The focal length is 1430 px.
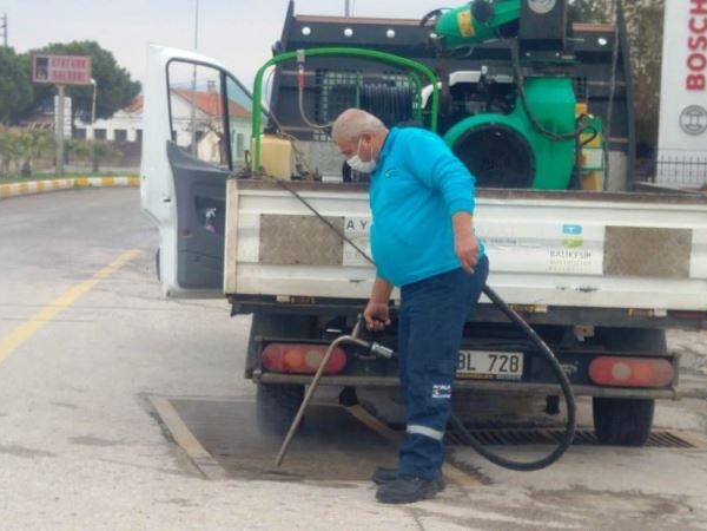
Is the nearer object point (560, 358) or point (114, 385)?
point (560, 358)

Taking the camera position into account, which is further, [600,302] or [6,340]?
[6,340]

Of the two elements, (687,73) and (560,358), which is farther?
(687,73)

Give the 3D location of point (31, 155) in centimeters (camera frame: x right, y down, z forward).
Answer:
(-1035, -354, 4606)

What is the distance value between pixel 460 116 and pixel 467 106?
9 cm

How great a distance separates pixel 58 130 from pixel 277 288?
137 ft

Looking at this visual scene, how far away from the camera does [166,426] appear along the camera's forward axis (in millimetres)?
8323

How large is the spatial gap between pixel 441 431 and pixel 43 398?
11.1ft

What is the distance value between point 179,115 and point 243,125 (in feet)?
2.60

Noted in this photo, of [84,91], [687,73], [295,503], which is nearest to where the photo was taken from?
[295,503]

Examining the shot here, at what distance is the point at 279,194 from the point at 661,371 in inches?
84.5

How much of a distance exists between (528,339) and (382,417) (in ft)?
7.22

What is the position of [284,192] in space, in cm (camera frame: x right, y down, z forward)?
(-34, -35, 700)

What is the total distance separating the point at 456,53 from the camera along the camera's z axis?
9.69 metres

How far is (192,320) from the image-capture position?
13285mm

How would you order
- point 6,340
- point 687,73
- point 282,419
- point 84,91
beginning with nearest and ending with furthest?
point 282,419 < point 6,340 < point 687,73 < point 84,91

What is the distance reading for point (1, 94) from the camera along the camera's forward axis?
66.9 meters

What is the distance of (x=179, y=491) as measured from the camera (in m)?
6.47

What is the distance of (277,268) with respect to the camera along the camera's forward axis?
705cm

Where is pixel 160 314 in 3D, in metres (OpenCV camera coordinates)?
(-1.82, 0.46, 13.53)

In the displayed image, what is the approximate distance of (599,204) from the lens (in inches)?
277

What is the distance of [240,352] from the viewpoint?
11.7m

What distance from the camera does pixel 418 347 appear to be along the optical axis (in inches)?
256
